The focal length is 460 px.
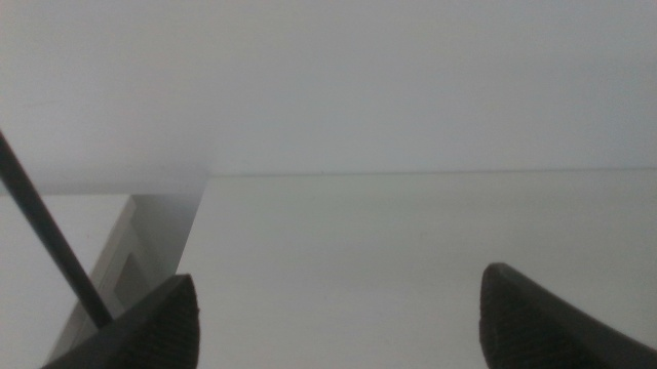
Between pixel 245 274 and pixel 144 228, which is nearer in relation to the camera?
pixel 245 274

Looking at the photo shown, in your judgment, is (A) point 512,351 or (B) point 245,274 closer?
(A) point 512,351

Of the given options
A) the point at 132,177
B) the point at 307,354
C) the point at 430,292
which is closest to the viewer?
the point at 307,354

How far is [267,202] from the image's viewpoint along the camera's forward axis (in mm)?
640

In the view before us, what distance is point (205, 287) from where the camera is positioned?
1.755 ft

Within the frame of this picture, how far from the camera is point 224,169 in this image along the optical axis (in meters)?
0.670

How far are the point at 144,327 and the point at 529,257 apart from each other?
539 mm

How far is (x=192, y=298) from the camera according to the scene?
0.371 ft

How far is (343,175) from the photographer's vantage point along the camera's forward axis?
2.214 feet

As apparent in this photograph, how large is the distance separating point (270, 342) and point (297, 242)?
138 millimetres

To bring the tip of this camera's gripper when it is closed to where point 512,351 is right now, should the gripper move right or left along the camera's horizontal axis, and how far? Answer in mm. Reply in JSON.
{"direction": "right", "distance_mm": 37}

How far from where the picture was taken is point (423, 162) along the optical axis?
2.131 ft

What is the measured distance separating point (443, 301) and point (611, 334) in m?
0.438

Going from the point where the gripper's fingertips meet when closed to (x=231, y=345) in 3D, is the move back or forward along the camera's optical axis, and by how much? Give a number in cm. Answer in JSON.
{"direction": "forward", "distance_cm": 35.6}

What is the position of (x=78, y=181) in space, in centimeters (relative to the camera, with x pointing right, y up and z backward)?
(-36.8, 0.4, -69.1)

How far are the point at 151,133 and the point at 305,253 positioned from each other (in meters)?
0.272

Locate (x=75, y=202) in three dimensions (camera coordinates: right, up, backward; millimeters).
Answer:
(-350, -25, -649)

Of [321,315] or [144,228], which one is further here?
[144,228]

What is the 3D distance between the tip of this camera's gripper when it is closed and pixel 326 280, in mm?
420

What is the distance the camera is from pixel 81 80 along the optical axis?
588mm

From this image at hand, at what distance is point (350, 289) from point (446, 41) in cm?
30.7

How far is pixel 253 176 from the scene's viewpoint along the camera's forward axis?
68.5 cm

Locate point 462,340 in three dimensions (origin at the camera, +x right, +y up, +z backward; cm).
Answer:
(13.4, -15.6, -46.6)

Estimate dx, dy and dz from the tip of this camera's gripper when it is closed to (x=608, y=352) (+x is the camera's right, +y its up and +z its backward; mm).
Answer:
(42, 4, 43)

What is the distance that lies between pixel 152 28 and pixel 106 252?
0.913 ft

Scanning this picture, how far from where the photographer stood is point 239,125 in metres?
0.622

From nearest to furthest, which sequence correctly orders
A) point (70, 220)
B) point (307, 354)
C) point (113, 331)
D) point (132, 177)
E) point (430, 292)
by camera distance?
point (113, 331) < point (307, 354) < point (430, 292) < point (70, 220) < point (132, 177)
